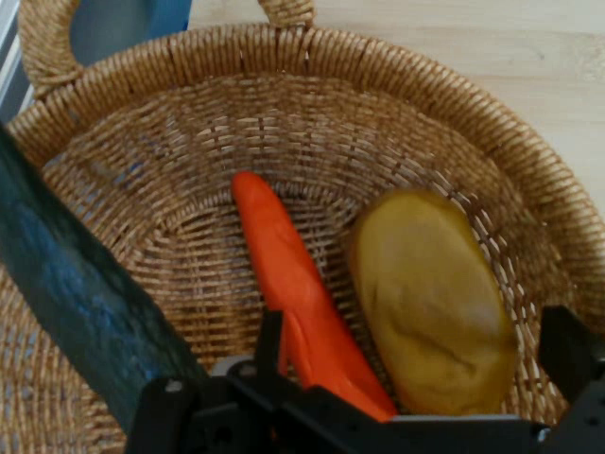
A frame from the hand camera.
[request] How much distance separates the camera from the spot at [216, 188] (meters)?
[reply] 0.274 m.
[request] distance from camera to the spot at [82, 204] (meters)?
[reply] 0.253 m.
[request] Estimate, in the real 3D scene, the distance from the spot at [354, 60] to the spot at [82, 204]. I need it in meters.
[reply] 0.134 m.
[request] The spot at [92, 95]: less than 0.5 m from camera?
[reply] Yep.
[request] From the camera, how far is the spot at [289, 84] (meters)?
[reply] 0.236 m.
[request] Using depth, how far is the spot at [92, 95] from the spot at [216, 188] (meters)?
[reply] 0.074 m.
